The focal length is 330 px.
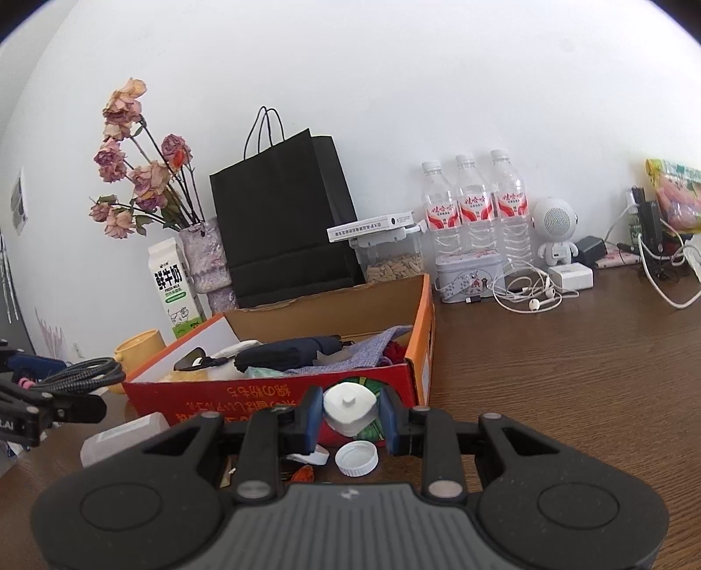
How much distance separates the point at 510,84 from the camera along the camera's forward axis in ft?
1.429

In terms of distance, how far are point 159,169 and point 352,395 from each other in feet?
2.030

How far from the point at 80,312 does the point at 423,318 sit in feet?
5.190

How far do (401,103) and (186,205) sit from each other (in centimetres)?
51.9

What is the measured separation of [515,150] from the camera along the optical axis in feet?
1.587

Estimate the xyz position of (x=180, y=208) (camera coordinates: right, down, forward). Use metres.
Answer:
(-0.364, -0.232, 0.600)

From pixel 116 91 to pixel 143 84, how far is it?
54 millimetres

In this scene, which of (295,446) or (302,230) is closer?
(295,446)

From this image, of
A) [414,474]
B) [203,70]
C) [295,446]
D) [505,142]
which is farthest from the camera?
[203,70]

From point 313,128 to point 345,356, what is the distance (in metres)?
0.492

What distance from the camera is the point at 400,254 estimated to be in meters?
0.530

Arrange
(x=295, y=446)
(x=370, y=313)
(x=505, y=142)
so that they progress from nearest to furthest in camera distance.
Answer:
(x=295, y=446)
(x=370, y=313)
(x=505, y=142)

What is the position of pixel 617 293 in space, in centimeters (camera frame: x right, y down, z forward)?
(37.5, -3.3, 34.4)

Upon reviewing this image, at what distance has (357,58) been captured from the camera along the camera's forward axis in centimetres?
49.7

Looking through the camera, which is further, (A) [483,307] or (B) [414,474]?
(A) [483,307]

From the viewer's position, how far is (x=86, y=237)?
938 mm

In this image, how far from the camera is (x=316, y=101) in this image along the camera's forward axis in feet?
1.825

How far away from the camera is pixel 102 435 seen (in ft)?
0.656

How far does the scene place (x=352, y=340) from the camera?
44.9 centimetres

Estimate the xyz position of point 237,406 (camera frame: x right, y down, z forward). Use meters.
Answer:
(-0.094, 0.075, 0.253)

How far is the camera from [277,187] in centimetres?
54.0

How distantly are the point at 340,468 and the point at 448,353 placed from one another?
189 mm

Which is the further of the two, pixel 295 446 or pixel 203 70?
pixel 203 70
